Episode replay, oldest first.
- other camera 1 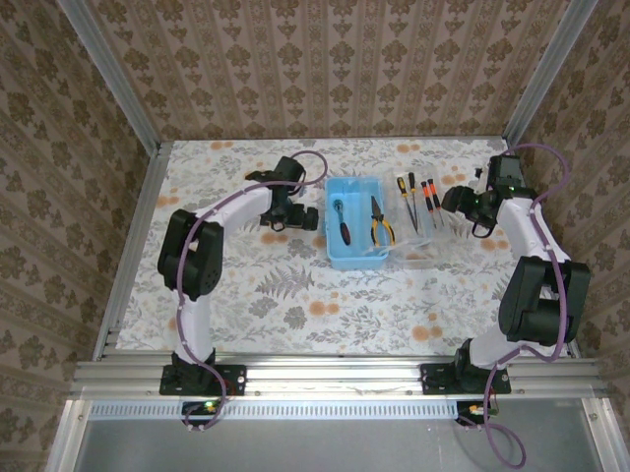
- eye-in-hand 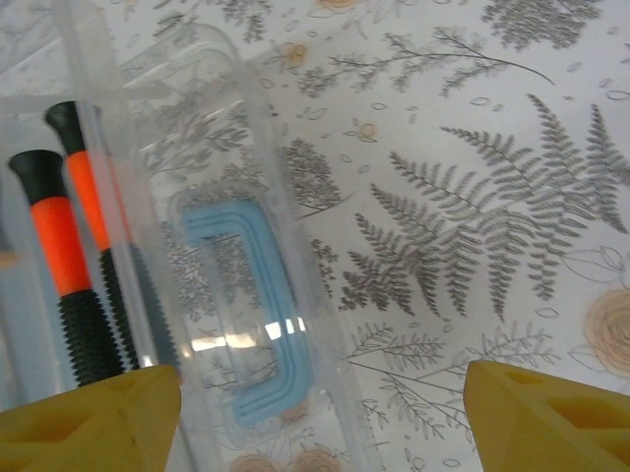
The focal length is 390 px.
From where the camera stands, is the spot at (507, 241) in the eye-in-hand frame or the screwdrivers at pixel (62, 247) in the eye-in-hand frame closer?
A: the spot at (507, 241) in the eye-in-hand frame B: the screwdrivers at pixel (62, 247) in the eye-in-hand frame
B: the screwdrivers at pixel (62, 247) in the eye-in-hand frame
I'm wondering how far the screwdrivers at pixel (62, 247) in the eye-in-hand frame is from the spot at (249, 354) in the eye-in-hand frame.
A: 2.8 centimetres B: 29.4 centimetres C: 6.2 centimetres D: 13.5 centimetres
D: 13.5 centimetres
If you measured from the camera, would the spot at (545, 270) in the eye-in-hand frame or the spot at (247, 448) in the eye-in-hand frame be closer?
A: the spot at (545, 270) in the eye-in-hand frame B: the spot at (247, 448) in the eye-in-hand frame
A: the spot at (545, 270) in the eye-in-hand frame
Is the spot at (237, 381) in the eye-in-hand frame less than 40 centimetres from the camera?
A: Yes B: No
A: Yes
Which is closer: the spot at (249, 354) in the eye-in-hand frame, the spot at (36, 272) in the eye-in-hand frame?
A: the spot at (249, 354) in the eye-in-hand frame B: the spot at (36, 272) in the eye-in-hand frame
A: the spot at (249, 354) in the eye-in-hand frame
